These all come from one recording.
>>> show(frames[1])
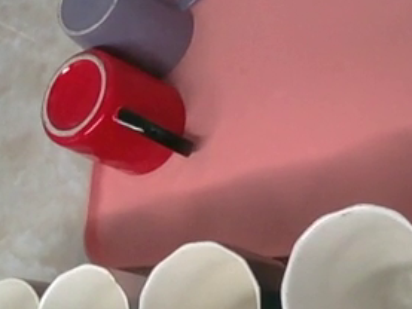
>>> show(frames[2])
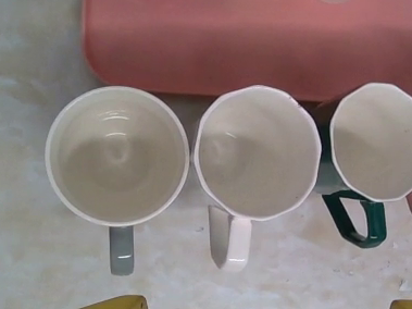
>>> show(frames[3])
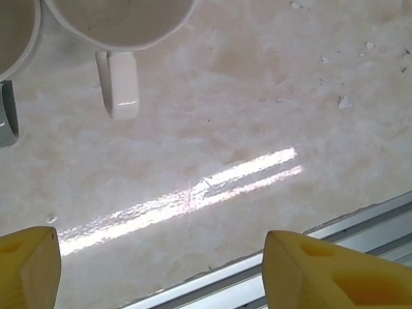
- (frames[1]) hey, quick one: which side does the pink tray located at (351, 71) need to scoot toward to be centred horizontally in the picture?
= left
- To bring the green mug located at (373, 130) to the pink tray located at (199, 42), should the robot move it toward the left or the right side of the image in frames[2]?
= left
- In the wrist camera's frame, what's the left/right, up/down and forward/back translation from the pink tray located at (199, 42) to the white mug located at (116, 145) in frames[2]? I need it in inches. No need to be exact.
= 2 to the left, 4 down, 1 back
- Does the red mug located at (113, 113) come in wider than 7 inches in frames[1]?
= Nope
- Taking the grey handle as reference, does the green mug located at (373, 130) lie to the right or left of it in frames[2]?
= right
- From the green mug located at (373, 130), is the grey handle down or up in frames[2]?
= down
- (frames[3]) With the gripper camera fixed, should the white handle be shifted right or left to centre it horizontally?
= right
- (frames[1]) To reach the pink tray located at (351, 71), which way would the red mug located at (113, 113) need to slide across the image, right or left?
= right
